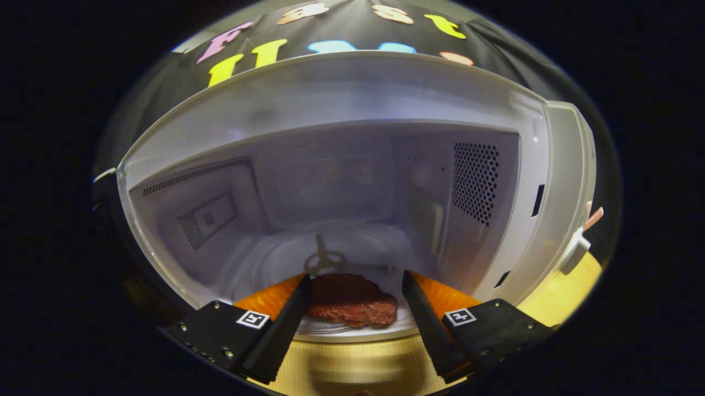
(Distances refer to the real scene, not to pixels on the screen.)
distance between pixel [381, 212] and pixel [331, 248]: 0.122 m
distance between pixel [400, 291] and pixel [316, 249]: 0.141 m
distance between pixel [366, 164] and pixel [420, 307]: 0.247 m
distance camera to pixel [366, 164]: 0.286 m
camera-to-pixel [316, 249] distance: 0.255 m
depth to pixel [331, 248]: 0.255 m
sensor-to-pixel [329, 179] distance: 0.296 m
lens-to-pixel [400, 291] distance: 0.166 m
